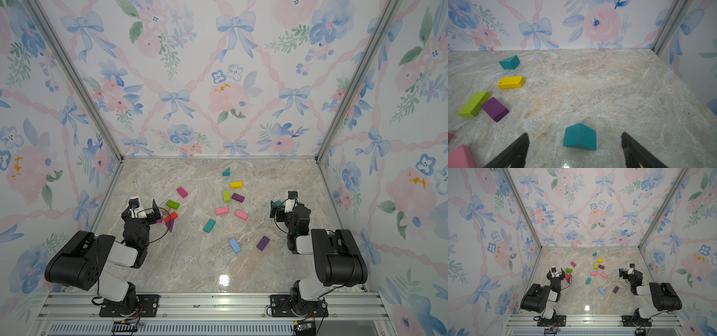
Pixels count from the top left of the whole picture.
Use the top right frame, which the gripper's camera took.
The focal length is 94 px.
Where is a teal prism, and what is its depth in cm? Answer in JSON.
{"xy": [579, 136], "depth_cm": 14.6}
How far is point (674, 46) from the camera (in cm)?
31.9
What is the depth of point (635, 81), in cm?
25.8
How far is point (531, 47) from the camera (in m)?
0.454
